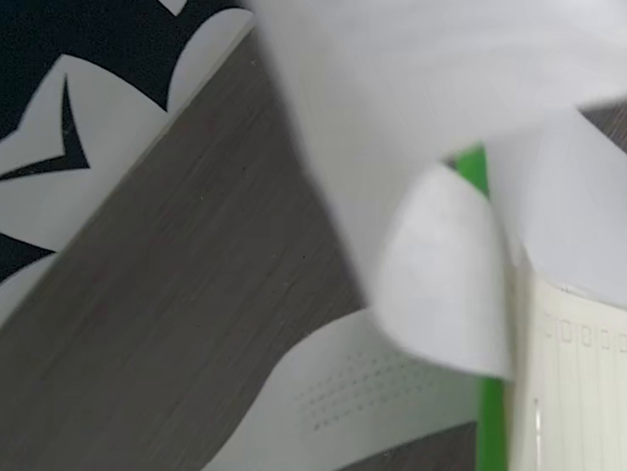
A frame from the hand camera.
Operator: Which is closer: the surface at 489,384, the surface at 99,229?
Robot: surface at 489,384
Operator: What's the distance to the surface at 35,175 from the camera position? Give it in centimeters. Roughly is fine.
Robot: 45
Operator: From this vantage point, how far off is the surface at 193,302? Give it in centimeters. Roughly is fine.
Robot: 43
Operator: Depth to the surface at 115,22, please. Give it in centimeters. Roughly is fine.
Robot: 44
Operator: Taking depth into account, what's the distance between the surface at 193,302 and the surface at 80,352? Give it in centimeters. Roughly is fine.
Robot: 8
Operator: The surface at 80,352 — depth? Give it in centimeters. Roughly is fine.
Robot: 45
